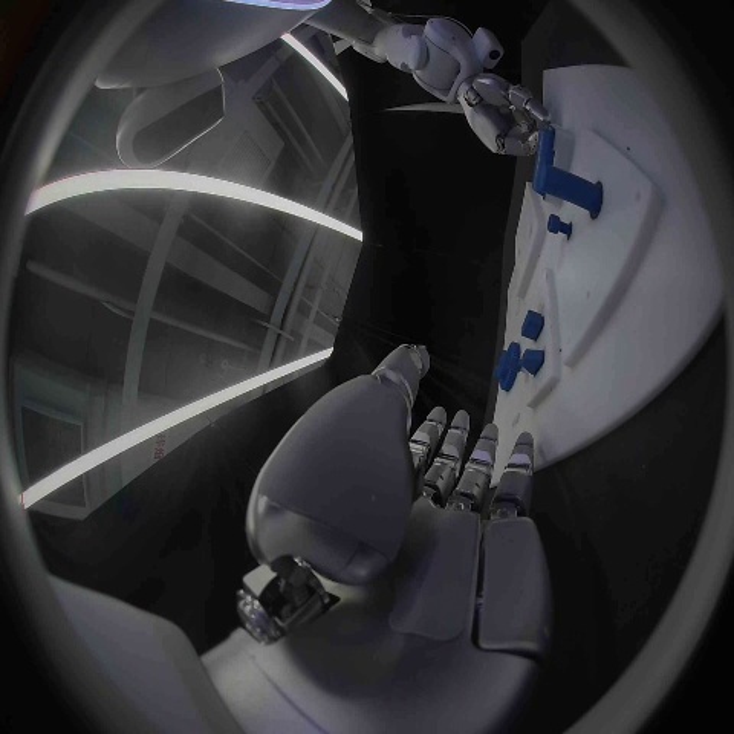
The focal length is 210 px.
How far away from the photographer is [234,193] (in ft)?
3.516

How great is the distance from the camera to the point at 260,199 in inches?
49.34

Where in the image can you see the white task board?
(643, 289)

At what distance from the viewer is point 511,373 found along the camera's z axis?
0.210 m

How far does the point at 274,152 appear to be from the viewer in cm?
178.9

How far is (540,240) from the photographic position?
7.01 inches

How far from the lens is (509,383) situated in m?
0.216

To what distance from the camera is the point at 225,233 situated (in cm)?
155.9

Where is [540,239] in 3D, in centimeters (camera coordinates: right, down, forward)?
(19.9, -12.0, 17.7)

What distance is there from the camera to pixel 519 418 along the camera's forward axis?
0.552ft
